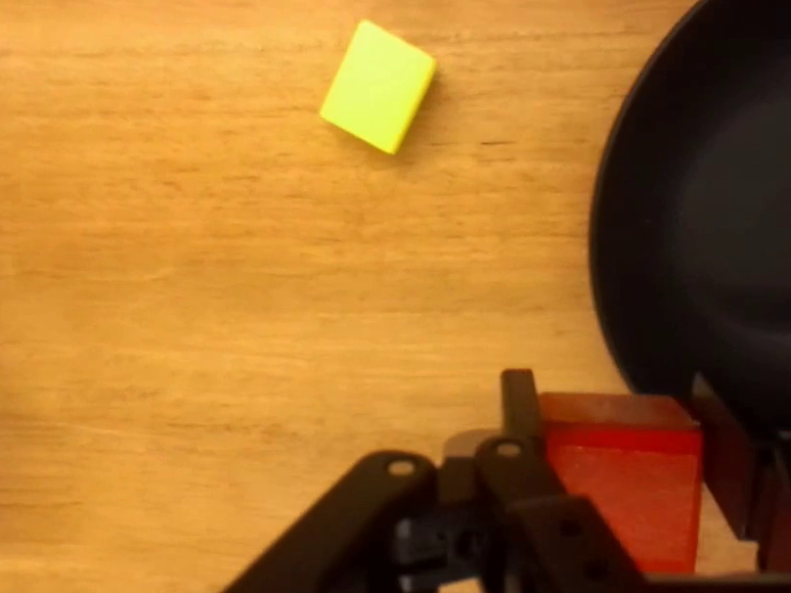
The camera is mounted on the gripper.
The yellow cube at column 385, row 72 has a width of 2.8 centimeters.
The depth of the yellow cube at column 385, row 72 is 23.5 centimeters.
